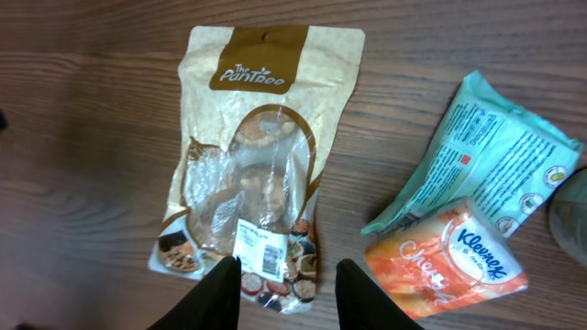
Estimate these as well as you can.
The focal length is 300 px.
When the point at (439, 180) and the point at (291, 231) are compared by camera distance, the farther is the point at (291, 231).
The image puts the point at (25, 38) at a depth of 35.8 centimetres.
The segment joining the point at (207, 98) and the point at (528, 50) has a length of 22.5 centimetres.
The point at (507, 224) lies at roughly 17.5 centimetres from the camera.
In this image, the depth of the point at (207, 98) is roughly 24.0 centimetres.
